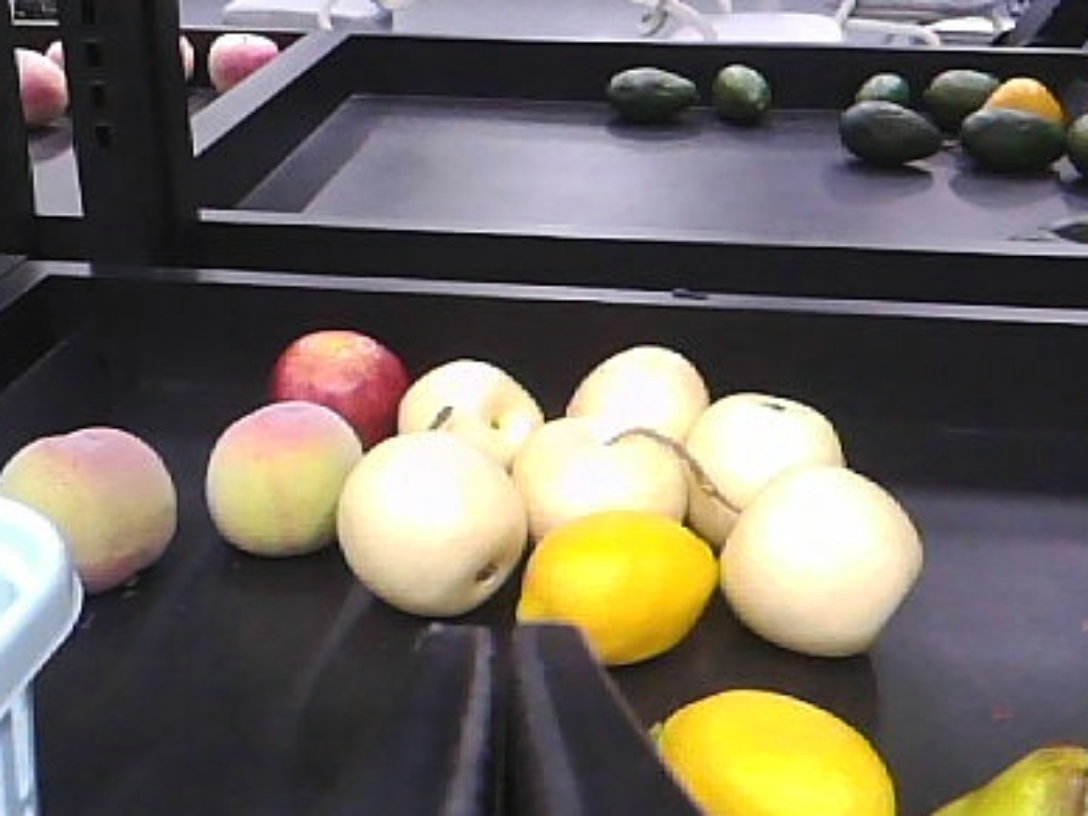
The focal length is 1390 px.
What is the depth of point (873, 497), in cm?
59.1
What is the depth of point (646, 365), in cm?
72.2
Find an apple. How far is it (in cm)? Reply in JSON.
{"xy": [433, 531], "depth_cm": 60.0}
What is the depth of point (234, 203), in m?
1.180
